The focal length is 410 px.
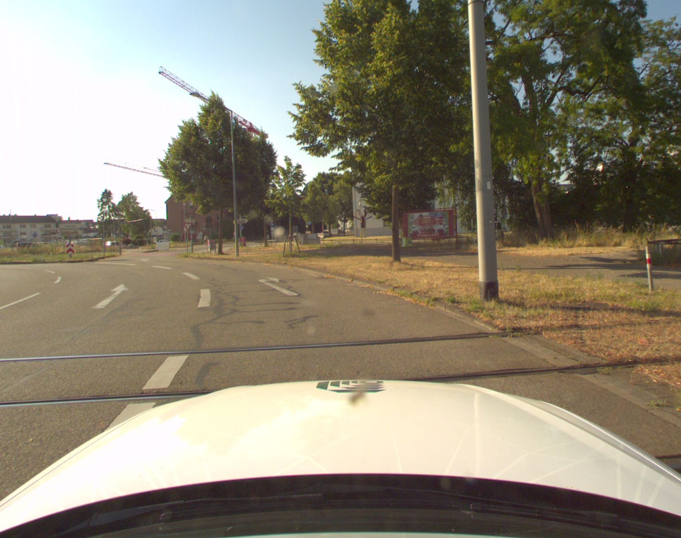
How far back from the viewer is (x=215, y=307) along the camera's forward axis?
876cm

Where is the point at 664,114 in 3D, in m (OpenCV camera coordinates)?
(16.86, -7.96, 20.47)

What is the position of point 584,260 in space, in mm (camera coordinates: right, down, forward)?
(9029, -354, 15126)

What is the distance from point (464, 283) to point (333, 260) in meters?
11.6

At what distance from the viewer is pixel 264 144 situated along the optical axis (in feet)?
137

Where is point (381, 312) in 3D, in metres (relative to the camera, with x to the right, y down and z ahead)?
(0.76, 0.77, 7.73)

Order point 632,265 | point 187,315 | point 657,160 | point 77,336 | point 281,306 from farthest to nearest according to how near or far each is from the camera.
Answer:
point 657,160, point 632,265, point 281,306, point 187,315, point 77,336

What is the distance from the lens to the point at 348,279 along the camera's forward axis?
13.0 metres

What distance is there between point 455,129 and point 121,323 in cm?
1017

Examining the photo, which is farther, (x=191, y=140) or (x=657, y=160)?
(x=191, y=140)

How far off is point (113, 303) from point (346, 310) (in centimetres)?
584

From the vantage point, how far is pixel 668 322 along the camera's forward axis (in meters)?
6.18

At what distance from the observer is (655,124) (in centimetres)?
2191

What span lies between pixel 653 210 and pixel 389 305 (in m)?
21.5

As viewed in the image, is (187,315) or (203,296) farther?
(203,296)

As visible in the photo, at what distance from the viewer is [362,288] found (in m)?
11.0

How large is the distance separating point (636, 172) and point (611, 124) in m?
3.82

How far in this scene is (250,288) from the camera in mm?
11745

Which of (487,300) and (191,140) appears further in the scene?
(191,140)

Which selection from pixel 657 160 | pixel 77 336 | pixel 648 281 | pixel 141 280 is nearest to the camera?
pixel 77 336

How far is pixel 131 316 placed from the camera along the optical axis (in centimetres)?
810

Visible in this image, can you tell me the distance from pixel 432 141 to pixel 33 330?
1091 cm

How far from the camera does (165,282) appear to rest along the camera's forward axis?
14213mm
